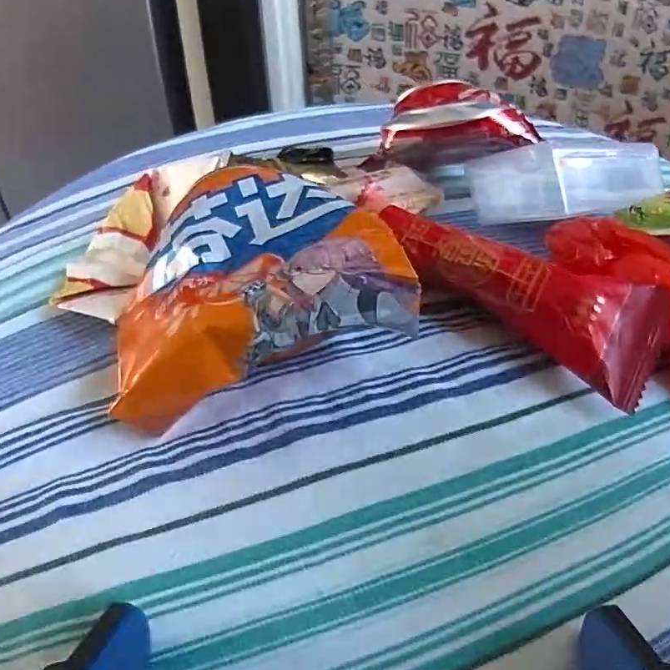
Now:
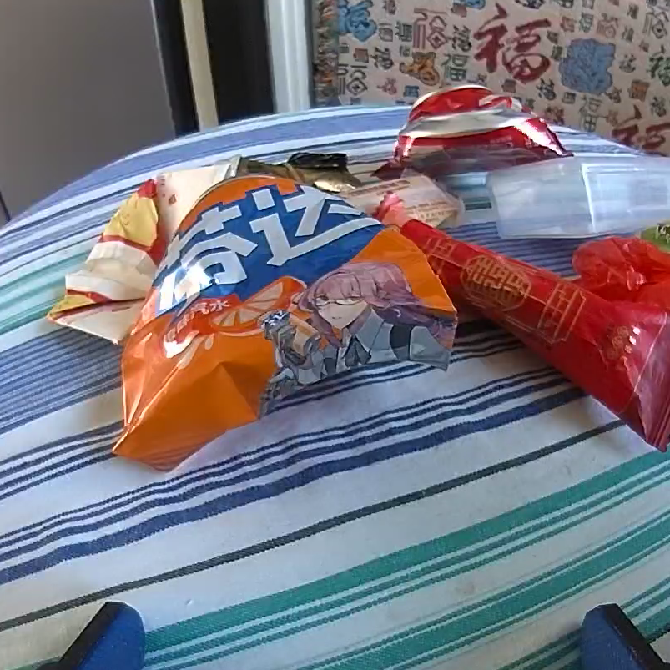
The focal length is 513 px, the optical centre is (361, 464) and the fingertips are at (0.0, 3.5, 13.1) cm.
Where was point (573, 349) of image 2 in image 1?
[540, 318]
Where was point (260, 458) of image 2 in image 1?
[245, 423]
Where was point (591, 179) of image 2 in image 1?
[563, 164]
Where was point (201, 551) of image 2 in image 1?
[187, 508]
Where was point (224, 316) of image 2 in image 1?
[208, 289]
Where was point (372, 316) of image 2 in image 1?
[341, 283]
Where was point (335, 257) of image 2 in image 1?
[311, 235]
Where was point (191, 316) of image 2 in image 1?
[180, 290]
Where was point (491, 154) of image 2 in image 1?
[469, 145]
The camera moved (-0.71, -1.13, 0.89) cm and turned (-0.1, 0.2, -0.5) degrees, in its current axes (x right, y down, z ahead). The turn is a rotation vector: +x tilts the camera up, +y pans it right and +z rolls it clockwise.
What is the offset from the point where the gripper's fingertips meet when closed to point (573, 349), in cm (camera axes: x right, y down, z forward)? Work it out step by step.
Match in image 1: (540, 318)
Lens distortion: too large to triangulate
Depth ~ 14.2 cm
Right of the camera ~ 6.4 cm
Down from the camera ~ -3.5 cm
Offset = (right, down, depth) - fingertips = (6.4, -3.5, 14.2) - (0.0, 3.5, 13.1) = (6.4, -7.0, 1.1) cm
Between the fingers? no
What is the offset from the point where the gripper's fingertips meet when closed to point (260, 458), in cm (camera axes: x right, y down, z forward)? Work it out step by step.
Match in image 1: (245, 423)
Lens distortion: small
Corrected for the turn = (245, 423) rotated by (0.1, -0.2, 0.5) degrees = (243, 421)
Shift in y = 421 - 458 = -37 px
Pixels from centre = 421 - 464 = -43 px
Depth = (focal length * move down - pixels from centre * move ahead) / shift = (513 * (-1.13) - (-43) * 0.89) / (-37) = (-579.69 - (-38.27)) / (-37) = -541.42 / (-37) = 14.6 cm
Right of the camera = (x - centre x) * depth / focal length = (260 - 361) * 14.6 / 513 = -2.9 cm
Down from the camera = (y - centre y) * depth / focal length = (458 - 464) * 14.6 / 513 = -0.2 cm
Offset = (right, down, depth) - fingertips = (-2.9, -0.2, 14.6) - (0.0, 3.5, 13.1) = (-2.9, -3.7, 1.5) cm
Between the fingers? no
